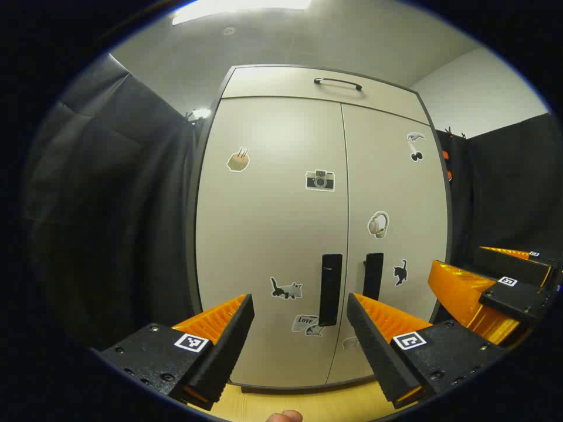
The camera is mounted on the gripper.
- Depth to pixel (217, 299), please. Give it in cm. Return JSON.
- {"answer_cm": 28.0}
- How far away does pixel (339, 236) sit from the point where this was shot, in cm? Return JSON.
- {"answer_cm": 29.4}
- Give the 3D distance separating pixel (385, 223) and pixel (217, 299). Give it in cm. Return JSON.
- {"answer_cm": 33.5}
